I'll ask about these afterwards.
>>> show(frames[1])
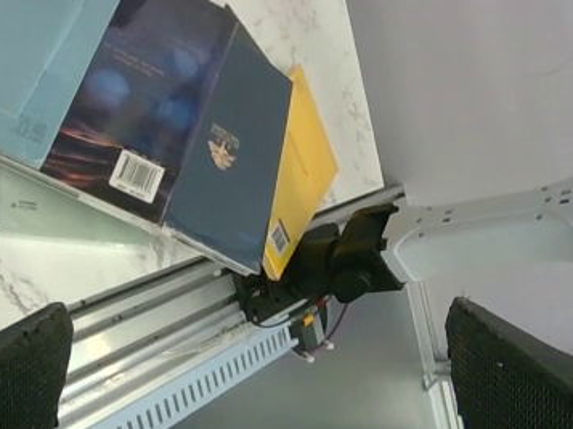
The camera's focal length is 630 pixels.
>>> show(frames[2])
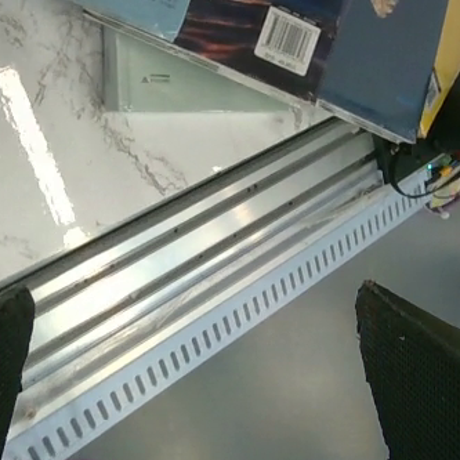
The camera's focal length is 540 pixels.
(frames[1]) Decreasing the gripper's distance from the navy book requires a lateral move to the left.
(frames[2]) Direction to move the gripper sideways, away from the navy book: left.
